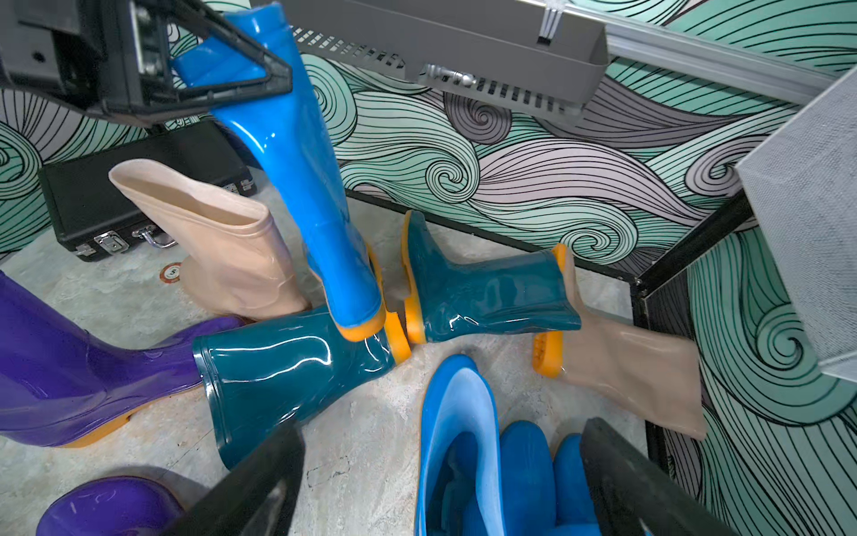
| the bright blue boot at (278, 125) horizontal offset from tool tip | 10.1 centimeters to the left |
| TCP lateral offset to the beige boot at (236, 278) | 26.2 centimeters to the left |
| the beige boot at (236, 278) distance along gripper axis | 27.8 centimeters |
| gripper advance needed to reach the bright blue boot at (278, 125) | 14.1 centimeters |
| the bright blue boot at (278, 125) offset above or below gripper aim (wrist camera) | 7.7 centimeters up |
